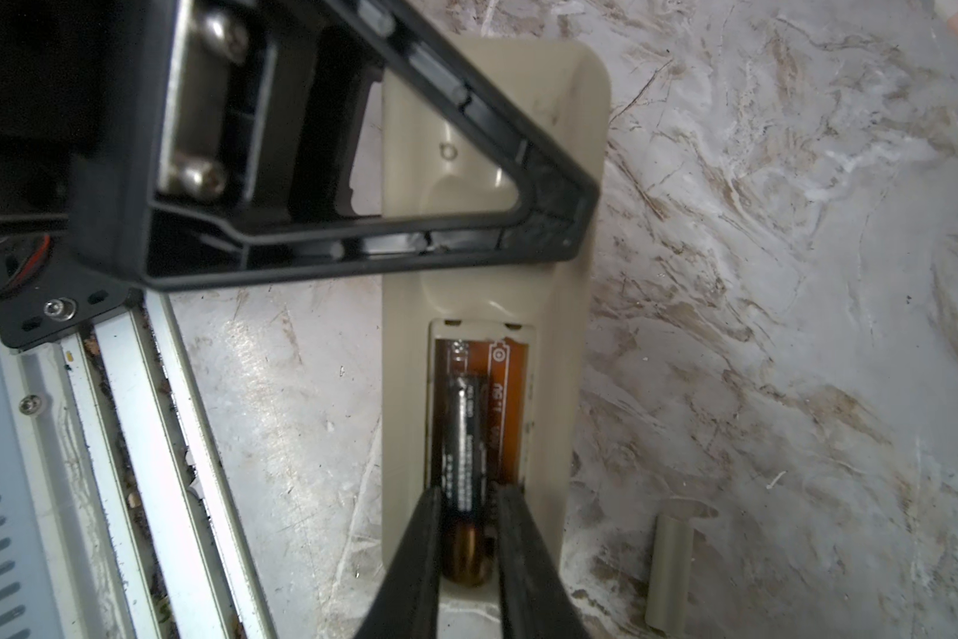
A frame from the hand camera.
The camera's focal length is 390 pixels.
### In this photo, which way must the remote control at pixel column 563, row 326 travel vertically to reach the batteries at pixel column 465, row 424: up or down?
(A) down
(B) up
A

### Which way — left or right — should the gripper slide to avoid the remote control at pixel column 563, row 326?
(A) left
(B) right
A

